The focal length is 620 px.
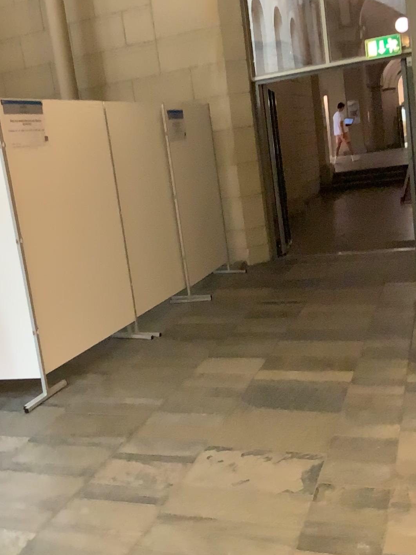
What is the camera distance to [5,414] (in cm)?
388

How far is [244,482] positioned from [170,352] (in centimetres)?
193

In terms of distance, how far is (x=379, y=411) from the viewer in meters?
3.30

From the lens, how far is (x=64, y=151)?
172 inches

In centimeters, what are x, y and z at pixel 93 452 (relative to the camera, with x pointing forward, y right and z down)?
(324, -59, 90)

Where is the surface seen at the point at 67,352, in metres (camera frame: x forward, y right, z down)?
(4.35, -0.98, 0.52)

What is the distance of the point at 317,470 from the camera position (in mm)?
2806

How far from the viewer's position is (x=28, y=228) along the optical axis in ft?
13.2

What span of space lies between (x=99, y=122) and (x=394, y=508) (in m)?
3.42

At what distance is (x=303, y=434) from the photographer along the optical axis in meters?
3.15

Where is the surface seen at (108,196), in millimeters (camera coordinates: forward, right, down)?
(4818, -778, -635)

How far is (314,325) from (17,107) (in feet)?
8.66

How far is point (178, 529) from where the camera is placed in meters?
2.50

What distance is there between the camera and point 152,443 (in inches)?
128

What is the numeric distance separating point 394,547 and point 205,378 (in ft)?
6.34

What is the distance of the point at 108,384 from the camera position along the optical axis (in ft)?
13.7
